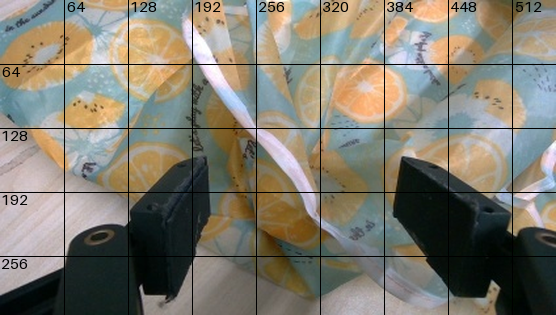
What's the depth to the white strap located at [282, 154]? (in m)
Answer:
0.109
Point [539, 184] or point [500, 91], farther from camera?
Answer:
point [539, 184]
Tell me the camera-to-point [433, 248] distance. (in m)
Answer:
0.082
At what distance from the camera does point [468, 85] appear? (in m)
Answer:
0.142
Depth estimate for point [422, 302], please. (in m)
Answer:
0.110
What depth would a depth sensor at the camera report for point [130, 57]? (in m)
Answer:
0.162
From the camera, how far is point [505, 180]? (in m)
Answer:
0.127
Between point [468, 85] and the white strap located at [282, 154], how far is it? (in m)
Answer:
0.105
